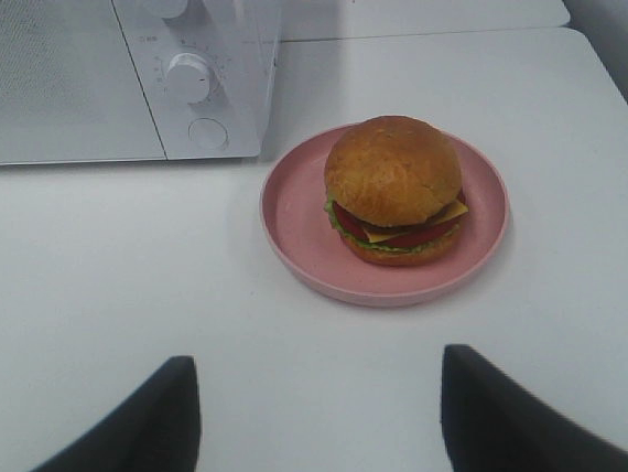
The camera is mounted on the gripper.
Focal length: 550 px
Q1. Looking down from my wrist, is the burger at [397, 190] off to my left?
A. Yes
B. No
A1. B.

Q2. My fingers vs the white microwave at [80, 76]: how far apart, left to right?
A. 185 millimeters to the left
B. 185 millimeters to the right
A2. A.

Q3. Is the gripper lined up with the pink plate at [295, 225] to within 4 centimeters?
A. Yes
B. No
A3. B.

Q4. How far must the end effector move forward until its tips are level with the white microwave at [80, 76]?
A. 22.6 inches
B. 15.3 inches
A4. B.

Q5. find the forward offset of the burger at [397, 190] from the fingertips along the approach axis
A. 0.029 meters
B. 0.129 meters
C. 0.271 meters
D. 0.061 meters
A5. C.

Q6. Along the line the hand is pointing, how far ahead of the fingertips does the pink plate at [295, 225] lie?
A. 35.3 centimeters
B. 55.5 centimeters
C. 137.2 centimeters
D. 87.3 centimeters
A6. A.

